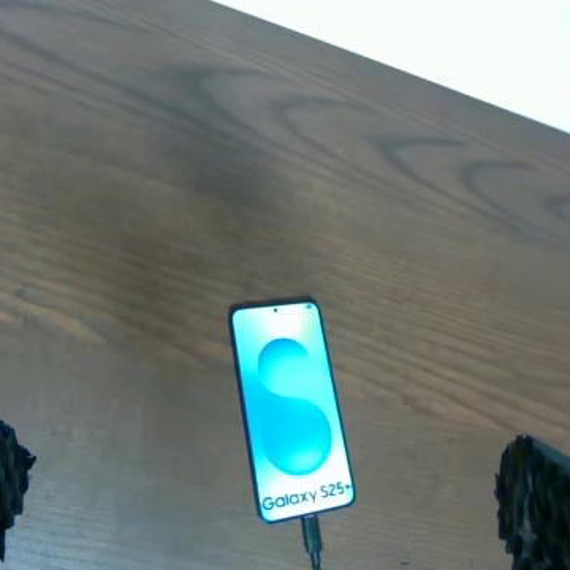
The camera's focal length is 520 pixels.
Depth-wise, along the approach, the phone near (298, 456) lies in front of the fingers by 0.214 m.
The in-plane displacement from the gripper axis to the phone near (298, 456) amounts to 0.027 m right and 0.208 m down.
